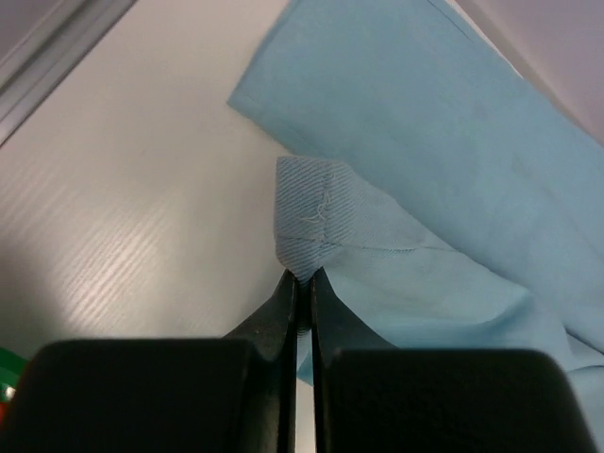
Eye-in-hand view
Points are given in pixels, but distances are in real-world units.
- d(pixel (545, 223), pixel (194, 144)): 378 mm
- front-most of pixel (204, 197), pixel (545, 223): pixel (204, 197)
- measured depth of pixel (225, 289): 302 mm
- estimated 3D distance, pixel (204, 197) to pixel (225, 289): 76 mm
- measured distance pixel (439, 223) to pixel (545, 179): 150 mm
